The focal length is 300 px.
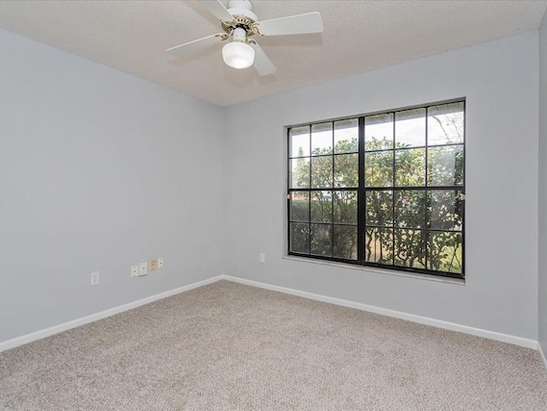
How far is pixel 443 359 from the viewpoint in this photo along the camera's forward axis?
2.14 meters

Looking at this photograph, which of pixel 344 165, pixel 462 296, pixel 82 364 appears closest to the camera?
pixel 82 364

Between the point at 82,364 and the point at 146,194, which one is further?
the point at 146,194

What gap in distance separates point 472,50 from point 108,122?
348 cm

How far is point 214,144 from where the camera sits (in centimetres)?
421

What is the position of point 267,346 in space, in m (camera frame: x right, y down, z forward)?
(-0.04, 1.13, 2.37)

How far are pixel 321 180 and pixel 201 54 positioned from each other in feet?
6.10

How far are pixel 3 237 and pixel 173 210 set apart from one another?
1.61 m

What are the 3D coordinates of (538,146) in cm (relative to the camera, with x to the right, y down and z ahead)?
(207, -46, 226)

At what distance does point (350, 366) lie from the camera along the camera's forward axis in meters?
2.08

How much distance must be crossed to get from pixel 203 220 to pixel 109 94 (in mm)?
1826

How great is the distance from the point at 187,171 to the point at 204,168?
0.91 feet

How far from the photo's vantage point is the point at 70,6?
6.81 ft

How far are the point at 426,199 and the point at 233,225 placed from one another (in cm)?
253

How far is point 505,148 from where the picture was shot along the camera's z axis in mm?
2390

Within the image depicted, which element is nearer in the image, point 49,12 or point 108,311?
point 49,12

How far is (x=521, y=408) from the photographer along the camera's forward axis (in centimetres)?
163

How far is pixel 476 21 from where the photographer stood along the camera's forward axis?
216 centimetres

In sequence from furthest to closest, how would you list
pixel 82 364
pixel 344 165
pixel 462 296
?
1. pixel 344 165
2. pixel 462 296
3. pixel 82 364

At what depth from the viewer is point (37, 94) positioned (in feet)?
8.33

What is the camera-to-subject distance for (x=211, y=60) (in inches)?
112

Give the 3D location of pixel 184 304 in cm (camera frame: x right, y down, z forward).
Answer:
(-99, 110, 331)

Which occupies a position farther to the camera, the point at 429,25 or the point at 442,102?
the point at 442,102
